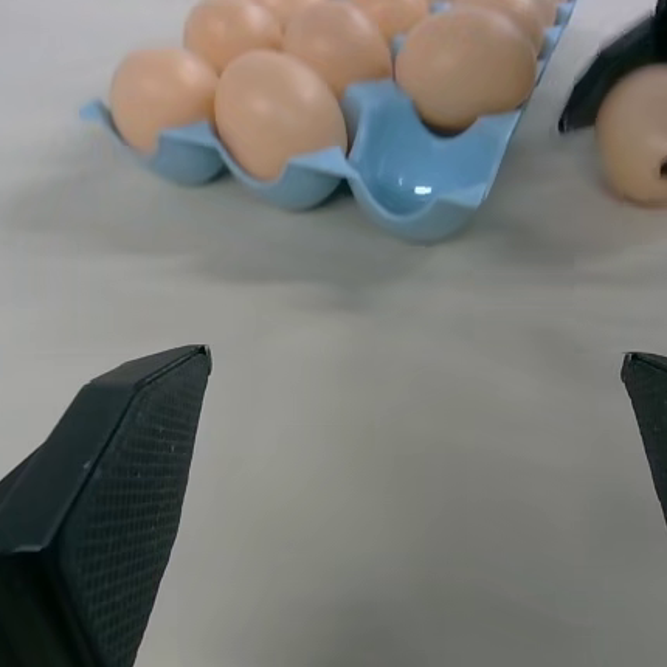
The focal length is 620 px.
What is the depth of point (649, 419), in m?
0.096
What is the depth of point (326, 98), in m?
0.203
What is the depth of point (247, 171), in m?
0.204
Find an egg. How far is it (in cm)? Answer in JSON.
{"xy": [276, 110], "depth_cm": 19.4}
